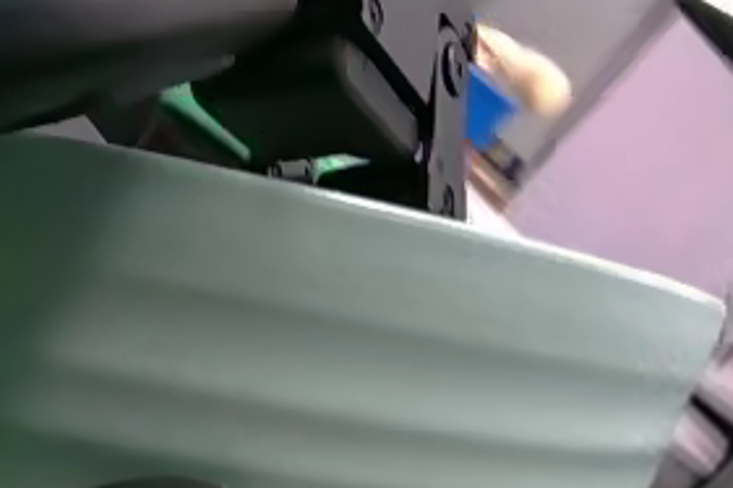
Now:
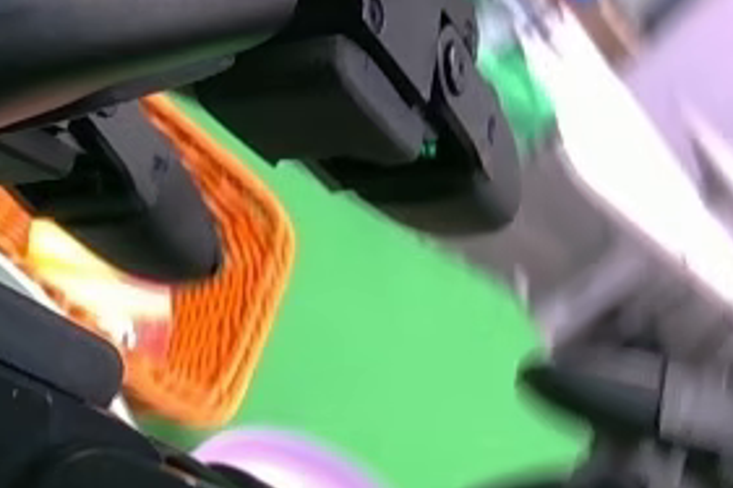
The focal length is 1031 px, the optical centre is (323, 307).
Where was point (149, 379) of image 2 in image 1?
out of view
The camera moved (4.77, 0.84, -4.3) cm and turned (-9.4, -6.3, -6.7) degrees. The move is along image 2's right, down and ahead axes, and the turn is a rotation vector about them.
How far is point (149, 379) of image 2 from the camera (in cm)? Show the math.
In image 1: out of view, so can't triangulate
Depth: about 39.7 cm
